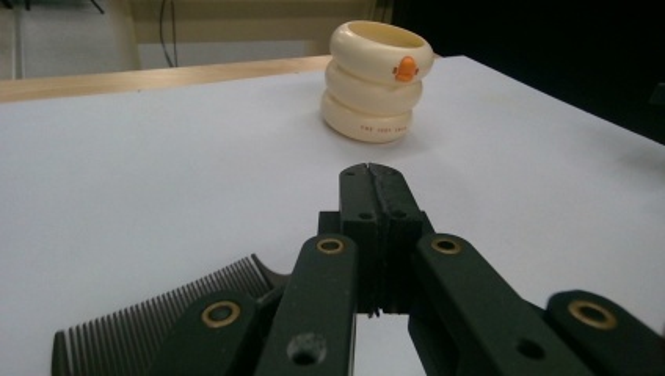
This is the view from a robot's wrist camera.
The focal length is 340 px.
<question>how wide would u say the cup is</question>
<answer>0.10 metres</answer>
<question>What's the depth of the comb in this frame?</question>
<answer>0.17 metres</answer>
